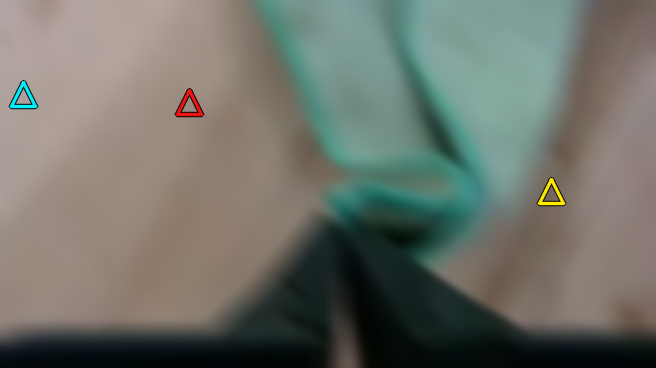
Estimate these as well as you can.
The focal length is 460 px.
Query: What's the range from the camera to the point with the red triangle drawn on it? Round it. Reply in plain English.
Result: 21 cm from the camera.
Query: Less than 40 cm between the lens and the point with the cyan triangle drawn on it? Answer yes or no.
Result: Yes
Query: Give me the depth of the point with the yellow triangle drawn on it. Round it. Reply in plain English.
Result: It's 24 cm away.
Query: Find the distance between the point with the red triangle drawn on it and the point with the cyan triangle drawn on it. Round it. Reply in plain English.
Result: It comes to 7 cm.
